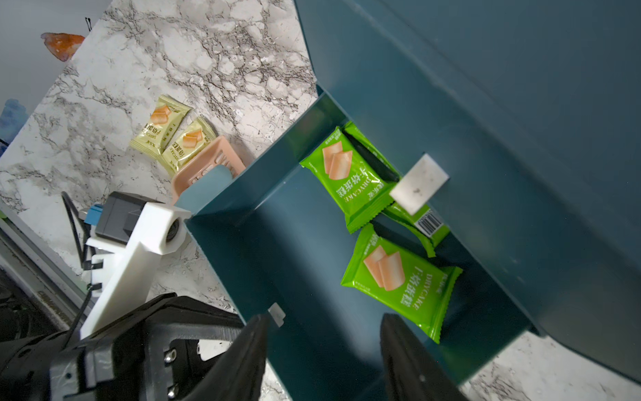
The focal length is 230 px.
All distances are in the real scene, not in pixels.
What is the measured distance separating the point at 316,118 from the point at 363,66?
0.318 feet

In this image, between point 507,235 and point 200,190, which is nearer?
point 507,235

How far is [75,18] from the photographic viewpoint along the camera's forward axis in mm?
443

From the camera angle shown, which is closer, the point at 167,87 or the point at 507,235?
the point at 507,235

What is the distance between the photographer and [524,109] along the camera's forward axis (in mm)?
62

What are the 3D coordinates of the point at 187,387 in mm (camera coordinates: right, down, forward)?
(-88, 116, 152)

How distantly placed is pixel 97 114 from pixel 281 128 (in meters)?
0.319

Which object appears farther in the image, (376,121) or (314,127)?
(314,127)

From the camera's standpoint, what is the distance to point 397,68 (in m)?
0.076

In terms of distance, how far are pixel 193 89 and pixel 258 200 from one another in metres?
0.244

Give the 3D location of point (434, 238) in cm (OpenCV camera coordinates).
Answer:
(9.3, 2.8, 18.9)

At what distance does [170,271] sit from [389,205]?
296 mm

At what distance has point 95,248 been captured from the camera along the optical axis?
0.167 meters

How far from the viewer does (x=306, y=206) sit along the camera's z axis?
0.748 ft

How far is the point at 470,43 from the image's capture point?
0.067 m

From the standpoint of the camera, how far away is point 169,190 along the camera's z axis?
0.332 meters

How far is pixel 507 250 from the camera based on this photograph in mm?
93
